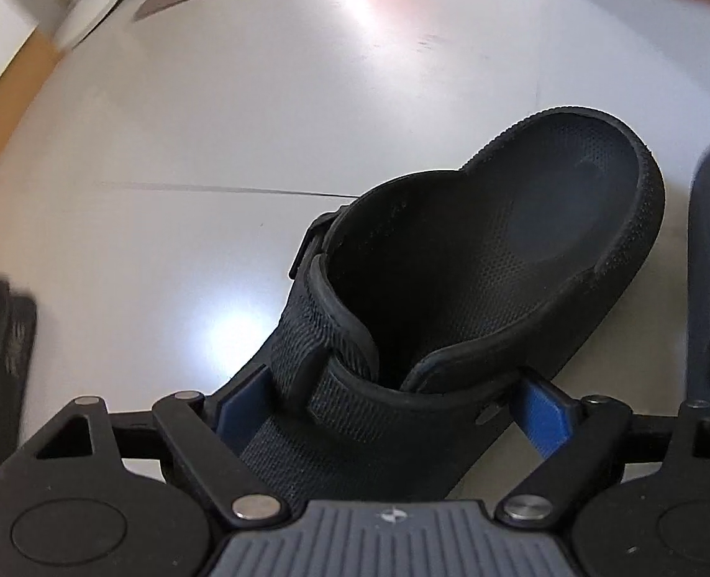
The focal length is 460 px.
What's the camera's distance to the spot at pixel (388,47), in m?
Its depth is about 0.338 m.
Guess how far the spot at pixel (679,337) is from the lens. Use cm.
18.5 cm from the camera.
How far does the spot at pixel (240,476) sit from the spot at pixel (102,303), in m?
Looks like 0.349 m.
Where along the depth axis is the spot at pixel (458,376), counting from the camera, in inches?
Around 4.7 in.
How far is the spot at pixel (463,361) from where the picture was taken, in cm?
12.0 cm or so.
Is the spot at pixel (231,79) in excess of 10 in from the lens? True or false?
True.
